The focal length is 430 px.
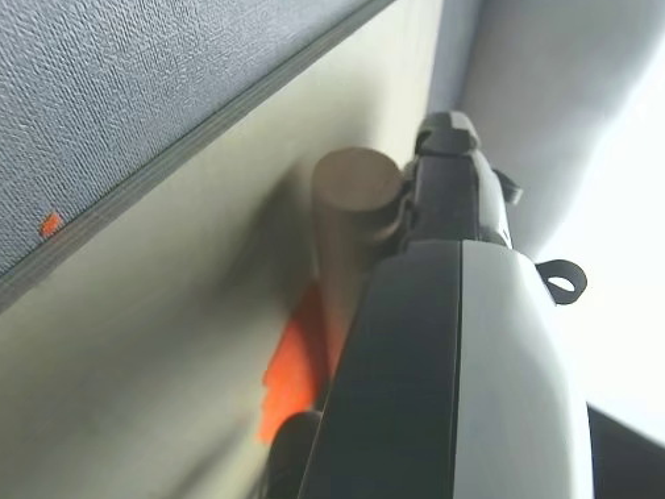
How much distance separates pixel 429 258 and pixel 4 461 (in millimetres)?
88

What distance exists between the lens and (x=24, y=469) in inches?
3.43

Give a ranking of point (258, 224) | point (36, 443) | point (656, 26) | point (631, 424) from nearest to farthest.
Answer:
point (36, 443)
point (258, 224)
point (656, 26)
point (631, 424)

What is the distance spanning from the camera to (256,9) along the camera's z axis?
101mm

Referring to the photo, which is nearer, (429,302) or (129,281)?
(429,302)

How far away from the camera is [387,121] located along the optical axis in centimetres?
17.7

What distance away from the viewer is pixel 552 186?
30.3 cm

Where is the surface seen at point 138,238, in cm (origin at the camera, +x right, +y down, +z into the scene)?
(-3.9, -0.2, 9.1)

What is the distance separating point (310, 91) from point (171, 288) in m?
0.064

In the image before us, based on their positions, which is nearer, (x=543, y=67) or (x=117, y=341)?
(x=117, y=341)

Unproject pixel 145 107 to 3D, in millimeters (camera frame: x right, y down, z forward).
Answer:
(-35, -27, 87)

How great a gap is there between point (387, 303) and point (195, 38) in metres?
0.065

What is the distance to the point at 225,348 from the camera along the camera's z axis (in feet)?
0.450

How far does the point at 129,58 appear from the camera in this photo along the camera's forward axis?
8.0cm

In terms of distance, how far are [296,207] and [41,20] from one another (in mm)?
83

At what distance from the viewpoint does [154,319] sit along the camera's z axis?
104mm

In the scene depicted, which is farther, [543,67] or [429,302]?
[543,67]

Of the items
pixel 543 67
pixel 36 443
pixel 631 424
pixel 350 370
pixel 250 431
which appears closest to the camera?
pixel 350 370

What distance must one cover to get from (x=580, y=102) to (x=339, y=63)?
19.8cm

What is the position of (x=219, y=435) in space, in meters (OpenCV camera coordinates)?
(-0.042, 0.069, 0.159)

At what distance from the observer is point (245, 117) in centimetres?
10.4

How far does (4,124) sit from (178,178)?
0.100 feet

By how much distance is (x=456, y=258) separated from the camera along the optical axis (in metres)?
0.073
